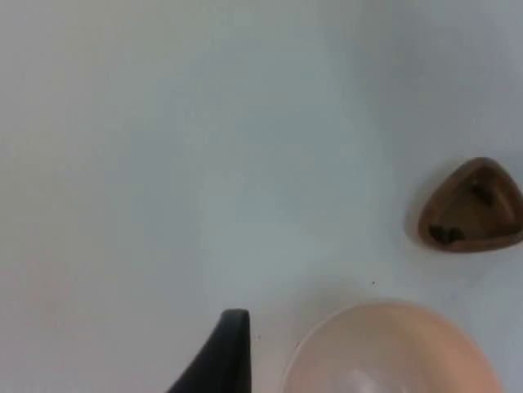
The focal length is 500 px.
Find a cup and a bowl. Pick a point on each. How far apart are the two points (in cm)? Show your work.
Cup: at (473, 206), depth ≈ 40.2 cm
Bowl: at (393, 347), depth ≈ 34.0 cm
Gap across the image ≈ 12.3 cm
Depth gap = 40.2 - 34.0 = 6.2 cm
Total distance = √(gap across the image² + depth gap²) = √(12.3² + 6.2²) = 13.8 cm
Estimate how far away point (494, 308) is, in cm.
39.3
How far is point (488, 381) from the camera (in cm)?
30.2
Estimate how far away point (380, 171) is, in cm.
41.3
